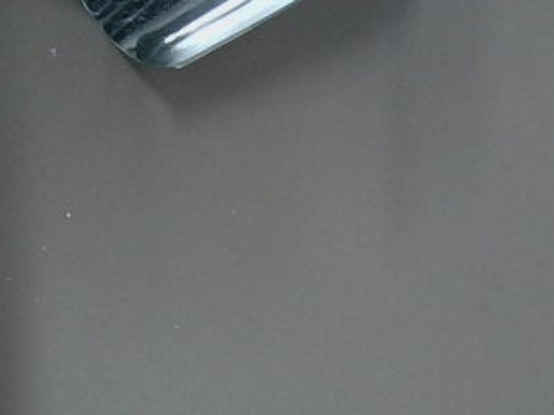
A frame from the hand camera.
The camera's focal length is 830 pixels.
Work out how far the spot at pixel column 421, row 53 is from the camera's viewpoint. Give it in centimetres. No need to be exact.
It's 34 cm away.
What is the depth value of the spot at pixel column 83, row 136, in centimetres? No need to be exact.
33 cm, roughly.
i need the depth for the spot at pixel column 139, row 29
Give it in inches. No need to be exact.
12 in or so.
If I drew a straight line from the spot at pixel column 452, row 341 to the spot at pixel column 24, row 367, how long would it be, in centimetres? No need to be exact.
About 18 cm.
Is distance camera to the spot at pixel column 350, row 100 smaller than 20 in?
Yes.
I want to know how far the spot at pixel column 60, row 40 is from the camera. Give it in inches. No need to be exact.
Close to 13 in.
